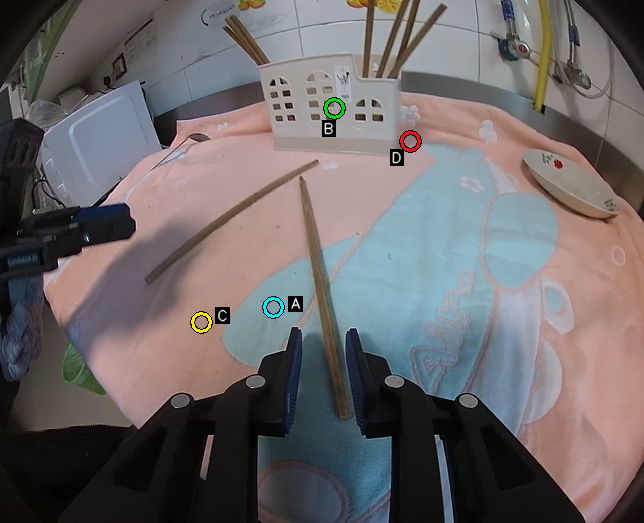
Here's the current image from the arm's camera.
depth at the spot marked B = 266 millimeters
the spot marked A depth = 152 millimeters
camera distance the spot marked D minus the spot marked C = 183 millimeters
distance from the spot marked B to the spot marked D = 141 millimeters
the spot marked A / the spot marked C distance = 51 millimeters
